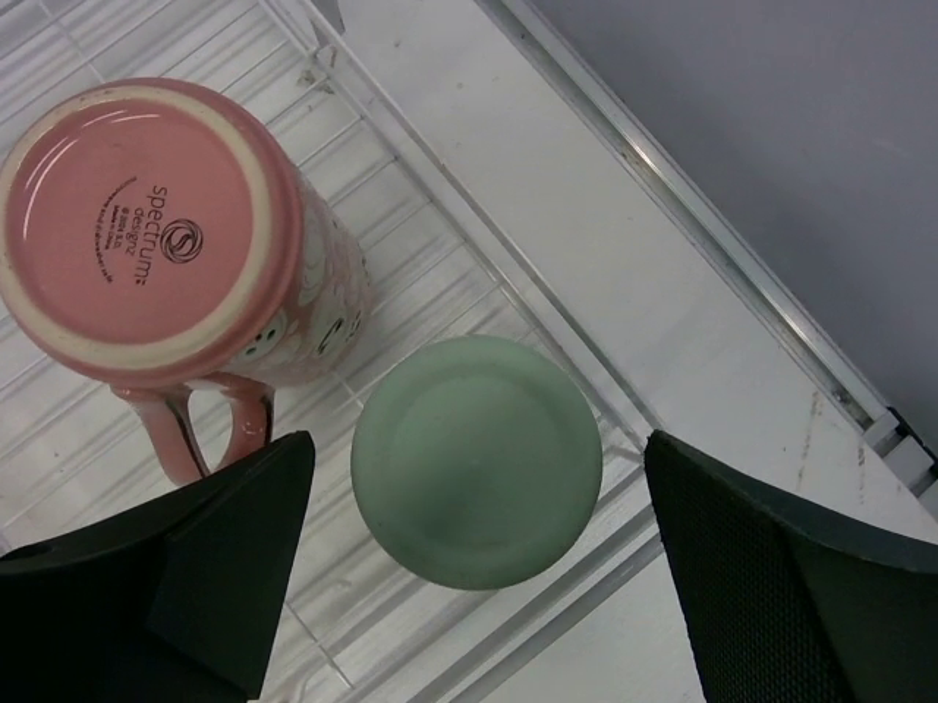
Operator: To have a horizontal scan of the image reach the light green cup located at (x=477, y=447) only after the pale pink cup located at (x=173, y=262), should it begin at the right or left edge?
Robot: left
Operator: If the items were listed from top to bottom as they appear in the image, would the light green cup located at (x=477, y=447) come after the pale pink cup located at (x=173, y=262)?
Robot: yes
